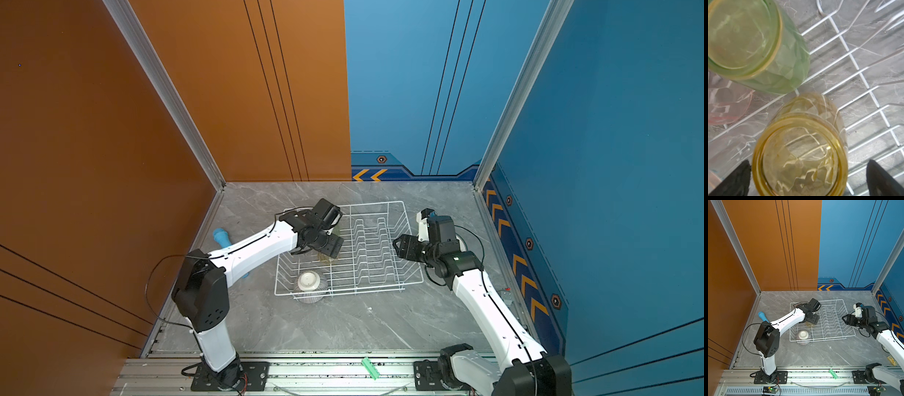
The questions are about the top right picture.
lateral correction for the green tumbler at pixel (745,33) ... Left
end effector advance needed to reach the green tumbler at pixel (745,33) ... 3.4 cm
